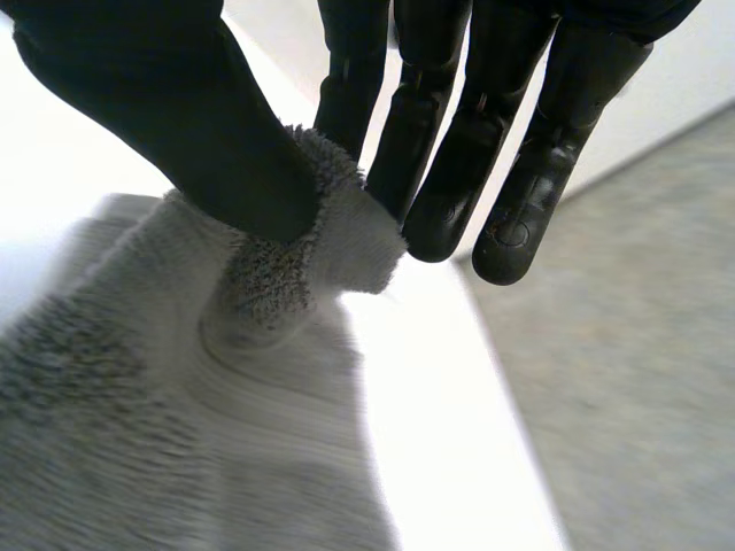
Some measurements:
### Which of the spot at (580, 340) or the spot at (650, 451) is the shorter distance from the camera?
A: the spot at (580, 340)
B: the spot at (650, 451)
B

### Please compute the straight-line distance between the spot at (694, 449) and the spot at (525, 286).
A: 0.334 meters
B: 0.593 meters
A

### Let me know the depth of the spot at (497, 455).
A: 1.039 meters
B: 0.280 meters
C: 0.539 meters
D: 2.002 meters
C

### Is the spot at (708, 249) or the spot at (694, 449) the nearer one?
A: the spot at (708, 249)
B: the spot at (694, 449)
B

### What depth would a depth sensor at the camera report for the spot at (525, 286)?
A: 0.789 meters
B: 0.403 meters
A

### Let me know the depth of the spot at (612, 403).
A: 0.346 meters
B: 0.615 meters
B

### The spot at (580, 340) is how far from the spot at (612, 403)?
A: 0.067 meters
B: 0.028 meters
C: 0.105 meters
D: 0.043 meters
C

